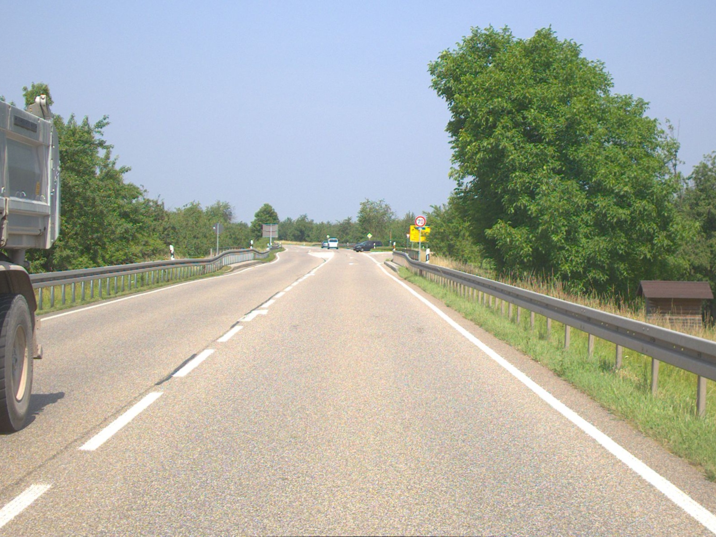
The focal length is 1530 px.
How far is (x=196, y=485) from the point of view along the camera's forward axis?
9465mm

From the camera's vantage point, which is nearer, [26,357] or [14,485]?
[14,485]

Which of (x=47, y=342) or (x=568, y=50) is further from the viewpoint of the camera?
(x=568, y=50)

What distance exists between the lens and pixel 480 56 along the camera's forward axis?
5801cm

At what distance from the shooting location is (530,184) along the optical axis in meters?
53.2

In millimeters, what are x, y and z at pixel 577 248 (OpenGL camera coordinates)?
(7688, 710, -53694)

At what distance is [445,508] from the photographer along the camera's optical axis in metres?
8.71

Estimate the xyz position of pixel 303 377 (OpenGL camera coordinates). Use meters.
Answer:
(-0.60, -1.19, -16.81)

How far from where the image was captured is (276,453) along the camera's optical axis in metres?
10.9

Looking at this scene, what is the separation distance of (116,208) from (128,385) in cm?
3632

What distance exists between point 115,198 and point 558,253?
618 inches

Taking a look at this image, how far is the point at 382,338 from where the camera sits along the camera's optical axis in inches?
918

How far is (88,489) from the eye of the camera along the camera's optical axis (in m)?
9.18

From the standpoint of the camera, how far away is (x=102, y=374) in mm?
17088

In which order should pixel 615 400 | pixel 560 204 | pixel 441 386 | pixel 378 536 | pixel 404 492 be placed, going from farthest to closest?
1. pixel 560 204
2. pixel 441 386
3. pixel 615 400
4. pixel 404 492
5. pixel 378 536

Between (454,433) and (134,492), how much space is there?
3545 mm

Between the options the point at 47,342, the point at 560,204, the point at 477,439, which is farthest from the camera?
the point at 560,204

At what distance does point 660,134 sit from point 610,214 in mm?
4374

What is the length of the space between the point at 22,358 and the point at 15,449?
119cm

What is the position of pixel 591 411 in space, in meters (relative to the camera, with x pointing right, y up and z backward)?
(2.11, -1.28, -13.85)

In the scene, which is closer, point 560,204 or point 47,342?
point 47,342

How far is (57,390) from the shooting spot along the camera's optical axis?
42.9ft

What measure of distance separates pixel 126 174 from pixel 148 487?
4622 cm
